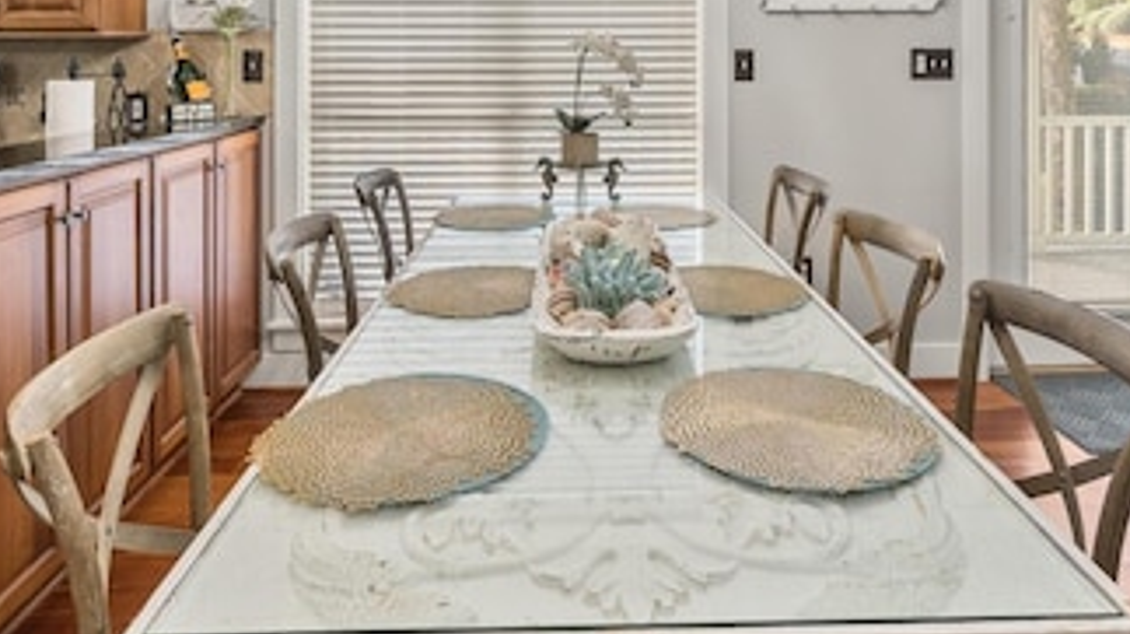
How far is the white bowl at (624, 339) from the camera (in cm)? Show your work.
Edge pixels: (531, 321), (697, 321)
Physical span ~ 22.2 cm
Apparent span = 697 - 531 = 166 px
Focal length ~ 1120 px
Depth = focal length * physical span / apparent span = 1120 * 22.2 / 166 = 149.8 cm
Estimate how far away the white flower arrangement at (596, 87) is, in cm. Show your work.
Edge pixels: (592, 32), (592, 133)
Physical span ~ 35.4 cm
Apparent span = 133 - 32 = 101 px
Depth = focal length * physical span / apparent span = 1120 * 35.4 / 101 = 392.6 cm
